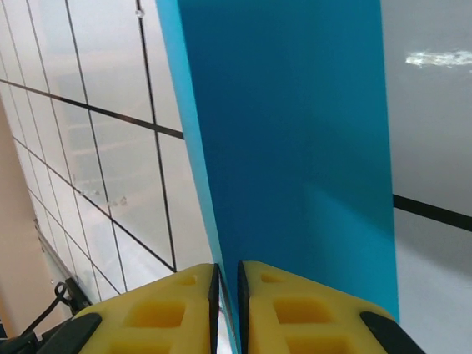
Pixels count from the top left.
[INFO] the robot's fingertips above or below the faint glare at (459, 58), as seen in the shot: Below.
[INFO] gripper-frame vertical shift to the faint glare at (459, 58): Up 6.0 centimetres.
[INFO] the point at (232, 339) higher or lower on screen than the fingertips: Lower.
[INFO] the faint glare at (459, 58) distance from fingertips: 7.9 centimetres.
